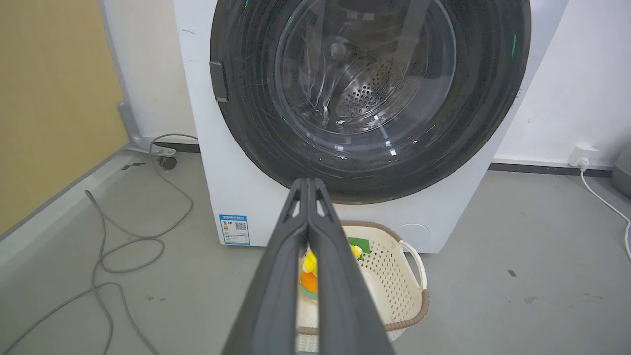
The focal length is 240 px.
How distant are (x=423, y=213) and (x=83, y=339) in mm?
810

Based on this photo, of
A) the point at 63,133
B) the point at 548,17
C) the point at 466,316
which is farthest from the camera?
the point at 63,133

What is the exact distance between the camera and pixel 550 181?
108.0 centimetres

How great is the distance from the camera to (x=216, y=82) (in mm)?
388

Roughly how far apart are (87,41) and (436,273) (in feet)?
4.357

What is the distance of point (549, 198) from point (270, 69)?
4.083ft

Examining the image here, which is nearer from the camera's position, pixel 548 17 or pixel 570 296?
pixel 548 17

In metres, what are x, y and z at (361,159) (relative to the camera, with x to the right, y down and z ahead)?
(0.100, -0.027, 0.503)

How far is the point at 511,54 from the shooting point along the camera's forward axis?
0.352 metres

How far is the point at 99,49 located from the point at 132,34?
0.410ft

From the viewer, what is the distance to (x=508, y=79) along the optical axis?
0.372 meters

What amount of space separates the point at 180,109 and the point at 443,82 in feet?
3.292

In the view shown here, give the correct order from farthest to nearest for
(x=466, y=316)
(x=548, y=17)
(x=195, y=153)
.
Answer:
(x=195, y=153) → (x=466, y=316) → (x=548, y=17)

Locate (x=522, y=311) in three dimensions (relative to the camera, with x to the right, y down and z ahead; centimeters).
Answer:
(52.7, 35.2, 57.6)

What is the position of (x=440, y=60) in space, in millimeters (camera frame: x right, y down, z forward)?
(224, -196, 415)

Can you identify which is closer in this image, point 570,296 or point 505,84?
point 505,84

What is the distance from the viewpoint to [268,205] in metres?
0.581

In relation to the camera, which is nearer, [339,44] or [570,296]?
[339,44]

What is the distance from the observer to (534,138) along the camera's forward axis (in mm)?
1047

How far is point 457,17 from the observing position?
0.361 m

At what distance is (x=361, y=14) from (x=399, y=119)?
20.7cm

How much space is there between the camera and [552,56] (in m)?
0.849

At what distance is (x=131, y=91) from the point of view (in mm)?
975
